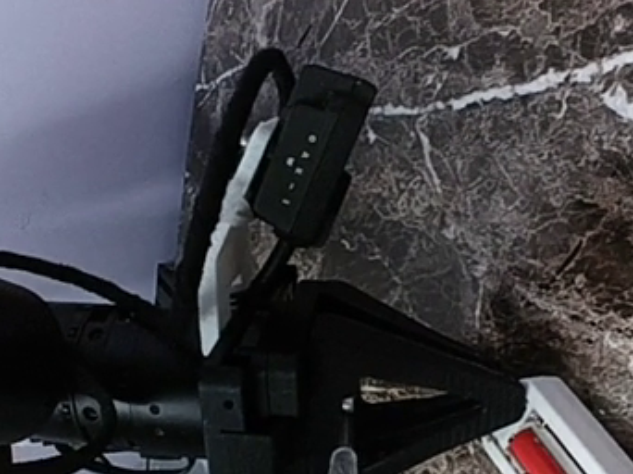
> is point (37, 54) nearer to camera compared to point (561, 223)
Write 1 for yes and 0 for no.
0
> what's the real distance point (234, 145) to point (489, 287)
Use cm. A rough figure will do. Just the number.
14
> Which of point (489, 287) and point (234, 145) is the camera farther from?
point (489, 287)
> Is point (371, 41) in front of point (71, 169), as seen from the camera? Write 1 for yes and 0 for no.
1
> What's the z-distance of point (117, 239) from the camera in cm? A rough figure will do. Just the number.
63
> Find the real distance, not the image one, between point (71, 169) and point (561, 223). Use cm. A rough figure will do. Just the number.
50
